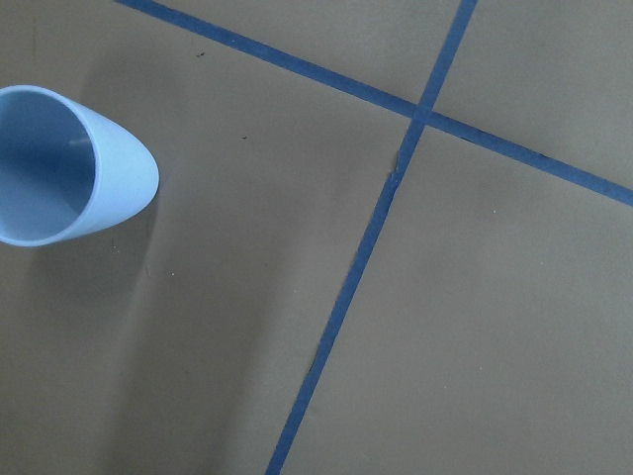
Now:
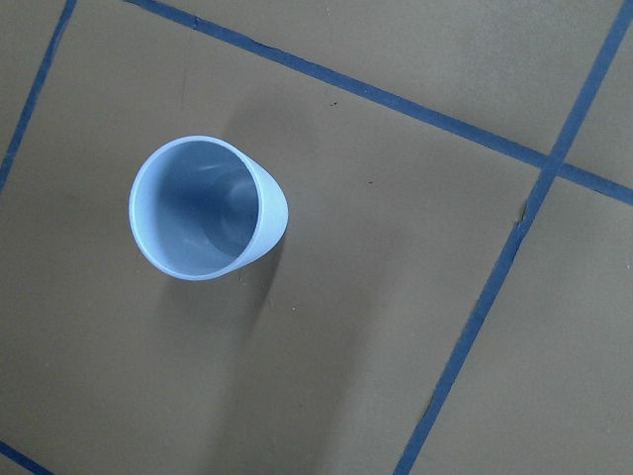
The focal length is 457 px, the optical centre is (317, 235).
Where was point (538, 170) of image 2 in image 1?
[409, 120]
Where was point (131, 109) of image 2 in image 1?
out of view
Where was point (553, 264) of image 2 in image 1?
[425, 213]
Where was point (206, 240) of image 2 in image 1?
[65, 206]
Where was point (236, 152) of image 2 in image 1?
[68, 104]
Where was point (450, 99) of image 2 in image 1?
[320, 48]
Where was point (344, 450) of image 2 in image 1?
[234, 412]
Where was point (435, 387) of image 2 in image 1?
[320, 341]
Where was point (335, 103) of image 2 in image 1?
[202, 53]
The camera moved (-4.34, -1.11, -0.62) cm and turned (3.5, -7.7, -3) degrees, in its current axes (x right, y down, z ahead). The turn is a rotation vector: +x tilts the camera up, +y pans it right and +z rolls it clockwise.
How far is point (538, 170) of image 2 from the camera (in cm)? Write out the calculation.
Same point in image 1: (409, 120)
Lens distortion: small
With the camera's turn undone = (409, 120) rotated by (-3.5, 7.7, 3) degrees = (479, 152)
Parallax in x = 479 − 538 = -59 px
Pixels from centre = 479 − 317 = 162 px
Depth = (focal length × move right − pixels from centre × move ahead) / parallax = (457 × (-4.34) − 162 × (-0.62)) / (-59) = (-1983.38 − (-100.44)) / (-59) = -1882.94 / (-59) = 31.9 cm
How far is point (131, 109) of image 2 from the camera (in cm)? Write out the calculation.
Same point in image 1: out of view, so can't triangulate
Depth ≈ 36.8 cm
